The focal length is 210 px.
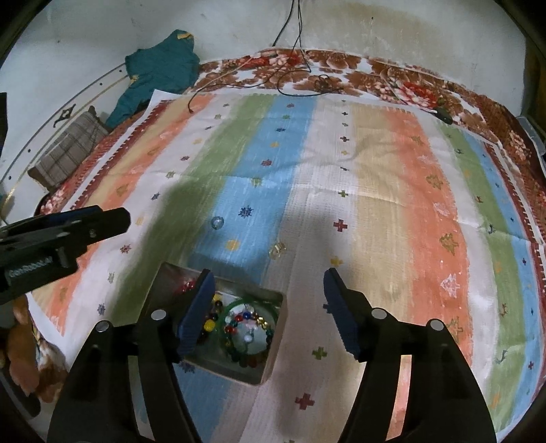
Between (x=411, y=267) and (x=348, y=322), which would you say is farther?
(x=411, y=267)

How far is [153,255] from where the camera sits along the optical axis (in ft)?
0.916

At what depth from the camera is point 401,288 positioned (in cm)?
21.9

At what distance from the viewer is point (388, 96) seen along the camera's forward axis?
51.4 cm

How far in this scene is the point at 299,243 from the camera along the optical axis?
27.3 centimetres

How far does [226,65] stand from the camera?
2.335 ft

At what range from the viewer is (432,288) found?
0.211 m

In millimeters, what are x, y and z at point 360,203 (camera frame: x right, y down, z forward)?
(132, -28, 295)

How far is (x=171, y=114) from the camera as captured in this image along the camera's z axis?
0.564m

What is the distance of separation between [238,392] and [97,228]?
20.7cm

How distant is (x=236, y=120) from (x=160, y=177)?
0.234 metres

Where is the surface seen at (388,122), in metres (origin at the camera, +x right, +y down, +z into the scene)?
(0.293, -0.254, 0.428)

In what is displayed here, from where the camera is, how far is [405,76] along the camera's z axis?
52.7 centimetres

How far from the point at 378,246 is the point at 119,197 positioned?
0.498m

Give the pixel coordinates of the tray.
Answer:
(277, 327)

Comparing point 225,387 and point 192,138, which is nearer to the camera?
point 225,387

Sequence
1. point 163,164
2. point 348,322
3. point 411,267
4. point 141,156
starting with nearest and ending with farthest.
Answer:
point 348,322 → point 411,267 → point 163,164 → point 141,156

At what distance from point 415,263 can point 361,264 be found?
0.084 m

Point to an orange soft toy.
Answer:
(20, 341)
